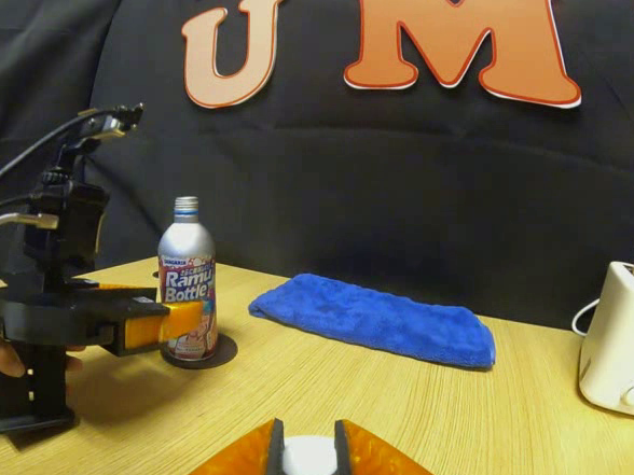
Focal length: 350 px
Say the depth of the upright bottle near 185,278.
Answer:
33.2 cm
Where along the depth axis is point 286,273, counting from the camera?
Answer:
68.4 cm
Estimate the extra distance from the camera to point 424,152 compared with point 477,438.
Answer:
27.2 cm
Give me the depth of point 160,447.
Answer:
20.8 cm
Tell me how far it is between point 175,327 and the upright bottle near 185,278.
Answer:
7.8 cm
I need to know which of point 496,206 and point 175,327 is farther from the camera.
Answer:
Point 496,206
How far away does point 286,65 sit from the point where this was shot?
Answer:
59.5 cm
